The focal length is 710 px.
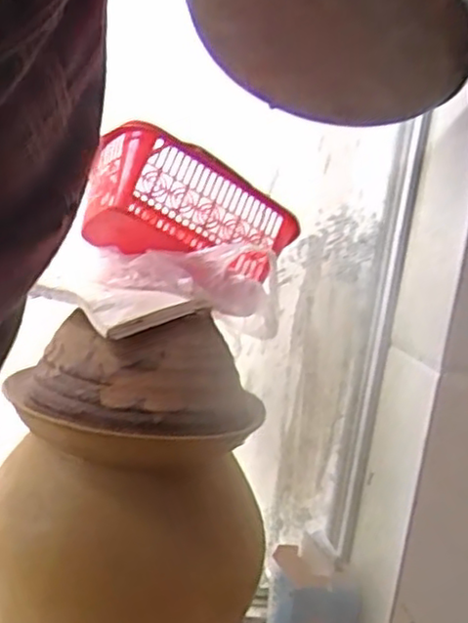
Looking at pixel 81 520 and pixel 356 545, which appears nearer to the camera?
pixel 81 520

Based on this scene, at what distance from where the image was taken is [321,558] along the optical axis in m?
0.844

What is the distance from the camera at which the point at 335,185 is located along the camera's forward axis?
0.864 meters

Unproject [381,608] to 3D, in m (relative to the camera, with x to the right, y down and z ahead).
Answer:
(0.170, 0.342, 0.796)

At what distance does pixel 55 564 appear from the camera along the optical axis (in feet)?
2.044

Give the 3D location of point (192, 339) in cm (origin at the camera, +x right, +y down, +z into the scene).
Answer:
(-3.9, 2.7, 67.5)

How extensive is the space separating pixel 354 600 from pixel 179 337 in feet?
1.332

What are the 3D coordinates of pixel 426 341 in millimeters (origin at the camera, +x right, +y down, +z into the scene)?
(200, 31, 738)

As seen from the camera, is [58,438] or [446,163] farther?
[446,163]

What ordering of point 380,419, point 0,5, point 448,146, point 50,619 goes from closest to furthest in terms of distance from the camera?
point 0,5 < point 50,619 < point 448,146 < point 380,419

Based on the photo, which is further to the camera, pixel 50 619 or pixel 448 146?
pixel 448 146

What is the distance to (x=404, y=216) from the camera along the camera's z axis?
0.829 meters

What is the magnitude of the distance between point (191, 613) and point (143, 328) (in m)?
0.267

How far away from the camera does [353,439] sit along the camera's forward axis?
2.990ft

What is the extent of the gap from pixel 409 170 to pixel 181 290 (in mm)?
331

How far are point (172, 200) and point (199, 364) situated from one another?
0.157 metres

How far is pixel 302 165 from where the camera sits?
2.804 ft

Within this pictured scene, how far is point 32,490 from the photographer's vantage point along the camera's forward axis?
25.39 inches

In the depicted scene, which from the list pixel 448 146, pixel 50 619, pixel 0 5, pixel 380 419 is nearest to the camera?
pixel 0 5

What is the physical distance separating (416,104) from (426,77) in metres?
0.046

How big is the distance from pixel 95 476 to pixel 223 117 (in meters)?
0.450

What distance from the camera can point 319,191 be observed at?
2.826 feet

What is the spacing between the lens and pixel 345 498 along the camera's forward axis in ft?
3.024
